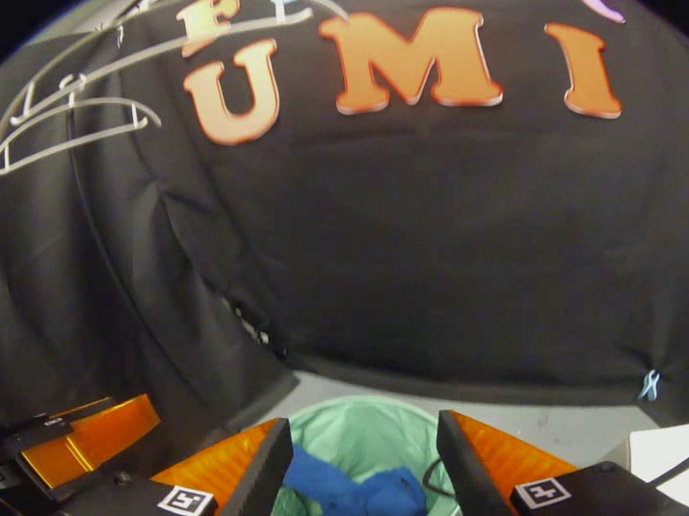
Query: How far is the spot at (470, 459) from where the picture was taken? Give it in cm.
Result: The spot at (470, 459) sits about 8.6 cm away.
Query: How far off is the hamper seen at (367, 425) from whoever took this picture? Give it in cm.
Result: Somewhere near 52.3 cm.
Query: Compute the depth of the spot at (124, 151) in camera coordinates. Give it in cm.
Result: Around 73.0 cm.
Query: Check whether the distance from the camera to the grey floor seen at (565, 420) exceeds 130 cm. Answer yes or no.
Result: no
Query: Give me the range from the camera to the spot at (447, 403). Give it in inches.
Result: I'd say 33.9 in.
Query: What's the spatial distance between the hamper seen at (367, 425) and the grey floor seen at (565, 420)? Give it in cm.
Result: Around 72.5 cm.
